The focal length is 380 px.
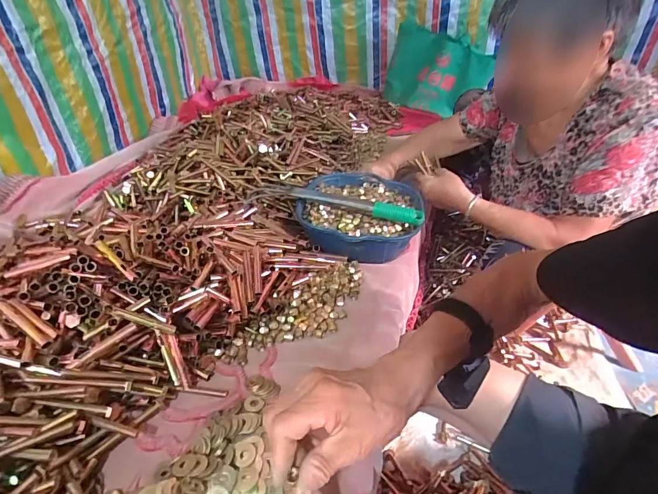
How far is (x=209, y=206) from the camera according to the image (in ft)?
2.522

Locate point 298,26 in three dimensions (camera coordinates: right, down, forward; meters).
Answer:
(-0.112, -0.821, 1.421)

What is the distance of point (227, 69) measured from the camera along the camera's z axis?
1.484m

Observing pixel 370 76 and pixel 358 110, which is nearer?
pixel 358 110

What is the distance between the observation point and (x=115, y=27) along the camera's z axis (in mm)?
1075

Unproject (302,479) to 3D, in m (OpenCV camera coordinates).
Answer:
(-0.021, 0.182, 0.298)

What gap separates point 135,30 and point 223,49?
0.364m

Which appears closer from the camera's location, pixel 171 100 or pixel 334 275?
pixel 334 275

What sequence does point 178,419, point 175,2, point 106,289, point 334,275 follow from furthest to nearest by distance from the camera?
point 175,2, point 334,275, point 106,289, point 178,419

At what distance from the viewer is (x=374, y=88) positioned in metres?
1.583

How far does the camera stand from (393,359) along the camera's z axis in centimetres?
36.3

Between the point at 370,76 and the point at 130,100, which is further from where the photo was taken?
the point at 370,76

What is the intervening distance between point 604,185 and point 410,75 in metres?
0.837

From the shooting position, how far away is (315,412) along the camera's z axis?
0.297 meters

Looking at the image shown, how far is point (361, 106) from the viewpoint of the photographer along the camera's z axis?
4.443 feet

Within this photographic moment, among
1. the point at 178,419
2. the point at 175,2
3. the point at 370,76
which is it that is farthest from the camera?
the point at 370,76

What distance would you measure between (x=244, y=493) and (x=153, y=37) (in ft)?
4.477

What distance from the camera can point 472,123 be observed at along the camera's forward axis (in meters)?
0.930

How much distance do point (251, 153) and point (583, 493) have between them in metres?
0.830

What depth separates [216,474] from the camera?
396 mm

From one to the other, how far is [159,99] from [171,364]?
113.4cm

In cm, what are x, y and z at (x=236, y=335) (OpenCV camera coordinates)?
(-13.1, 12.5, 54.2)

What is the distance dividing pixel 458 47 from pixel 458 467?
3.919ft
